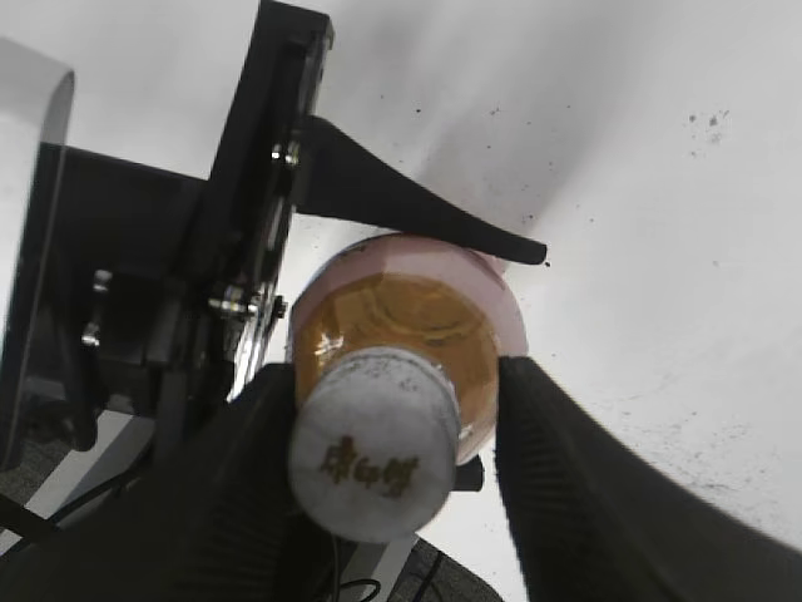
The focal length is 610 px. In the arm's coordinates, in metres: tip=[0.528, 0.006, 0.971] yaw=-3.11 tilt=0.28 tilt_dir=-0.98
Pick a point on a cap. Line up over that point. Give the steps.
Cap: pixel (371, 459)
Where the gripper would land: (398, 406)
Gap right in the picture ≈ -0.002 m
Gap up in the picture ≈ 0.001 m
Picture right, in the arm's axes = (cos(yaw), sin(yaw)) = (cos(-3.11), sin(-3.11)) = (-1.000, -0.032)
Picture up, in the arm's axes = (-sin(yaw), cos(yaw)) = (0.032, -1.000)
Move = gap right · picture right + gap up · picture up = -0.002 · (-1.000, -0.032) + 0.001 · (0.032, -1.000) = (0.002, -0.001) m
Goal = tip + move = (0.528, 0.006) + (0.002, -0.001) = (0.530, 0.005) m
Distance to move = √(0.002² + (-0.001)²) = 0.002 m
Already lined up (within 0.02 m)? 0.002 < 0.02, so yes
